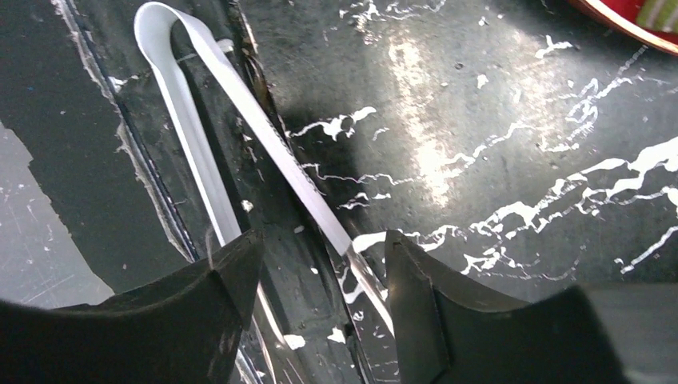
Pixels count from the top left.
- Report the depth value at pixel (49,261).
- around 18.7 cm
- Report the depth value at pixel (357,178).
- around 17.6 cm
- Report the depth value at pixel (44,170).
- around 17.1 cm
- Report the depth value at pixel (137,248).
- around 18.5 cm
